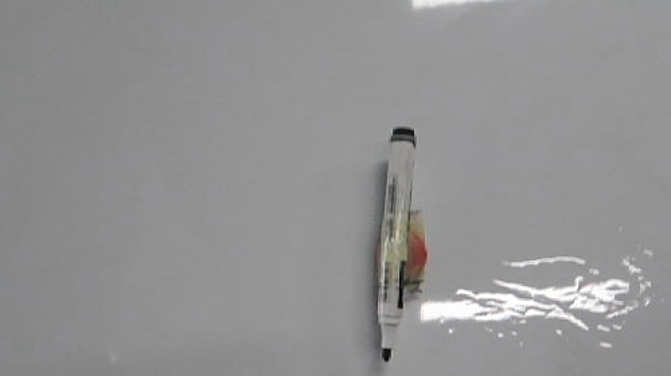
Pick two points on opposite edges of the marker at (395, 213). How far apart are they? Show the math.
Physical span ~ 13.4 cm
Edges: (386, 360), (401, 128)
Span in pixels = sqrt((401 - 386)**2 + (360 - 128)**2) = 232 px
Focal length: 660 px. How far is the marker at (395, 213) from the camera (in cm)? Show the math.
Depth = focal length * physical span / span in pixels = 660 * 13.4 / 232 = 38.1 cm
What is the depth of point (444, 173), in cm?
40.7
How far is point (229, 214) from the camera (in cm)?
40.3
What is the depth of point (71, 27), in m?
0.418
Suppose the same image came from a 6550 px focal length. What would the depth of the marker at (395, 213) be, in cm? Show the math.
Depth = focal length * physical span / span in pixels = 6550 * 13.4 / 232 = 378.3 cm
